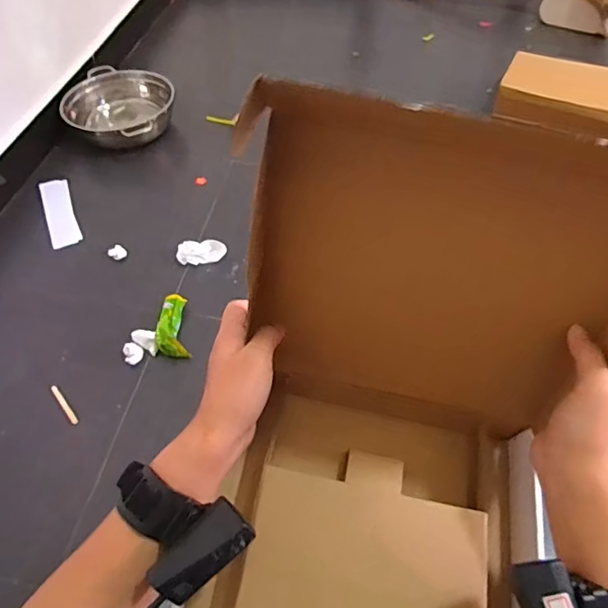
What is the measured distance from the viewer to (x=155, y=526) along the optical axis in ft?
1.122

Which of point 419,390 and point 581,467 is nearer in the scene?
point 581,467

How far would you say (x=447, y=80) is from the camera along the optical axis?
1.794 m

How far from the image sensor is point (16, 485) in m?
0.947

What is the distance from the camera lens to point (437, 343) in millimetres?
448

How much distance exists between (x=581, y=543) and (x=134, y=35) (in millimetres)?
2337

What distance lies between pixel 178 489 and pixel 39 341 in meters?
0.919

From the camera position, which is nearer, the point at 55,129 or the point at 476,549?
the point at 476,549

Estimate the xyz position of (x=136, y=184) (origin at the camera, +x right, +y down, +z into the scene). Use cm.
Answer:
(-53.1, -37.9, 160.0)

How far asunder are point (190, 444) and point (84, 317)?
0.918 metres

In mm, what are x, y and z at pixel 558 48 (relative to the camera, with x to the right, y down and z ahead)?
(1020, -1025, 2070)

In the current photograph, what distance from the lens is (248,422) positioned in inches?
14.66

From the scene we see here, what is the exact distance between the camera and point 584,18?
1.989m

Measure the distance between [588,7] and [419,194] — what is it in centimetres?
210.4

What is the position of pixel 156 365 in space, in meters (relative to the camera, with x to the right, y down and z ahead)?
(-0.324, 0.135, 1.095)

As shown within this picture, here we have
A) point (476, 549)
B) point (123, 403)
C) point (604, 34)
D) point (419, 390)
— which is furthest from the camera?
point (604, 34)

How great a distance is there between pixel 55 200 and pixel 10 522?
34.94 inches

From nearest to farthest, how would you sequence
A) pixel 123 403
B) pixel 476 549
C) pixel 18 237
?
pixel 476 549 → pixel 123 403 → pixel 18 237

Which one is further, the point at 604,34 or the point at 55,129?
the point at 604,34

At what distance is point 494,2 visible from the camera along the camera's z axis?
2143 mm

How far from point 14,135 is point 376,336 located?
1.500m

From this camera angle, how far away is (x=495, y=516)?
46.0 cm

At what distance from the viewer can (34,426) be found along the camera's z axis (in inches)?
39.94
